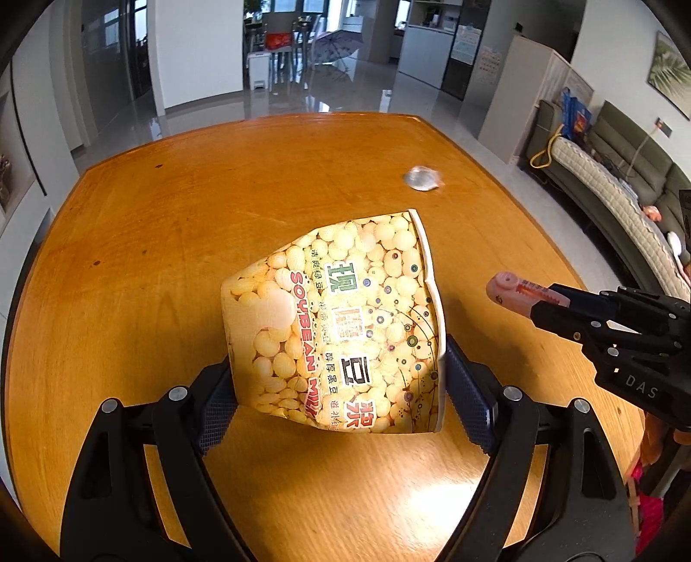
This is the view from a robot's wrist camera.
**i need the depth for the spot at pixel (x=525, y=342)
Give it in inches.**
8.1 inches.

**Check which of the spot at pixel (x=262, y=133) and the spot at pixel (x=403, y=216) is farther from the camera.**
The spot at pixel (x=262, y=133).

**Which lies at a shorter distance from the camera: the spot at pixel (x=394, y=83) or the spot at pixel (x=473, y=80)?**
The spot at pixel (x=473, y=80).

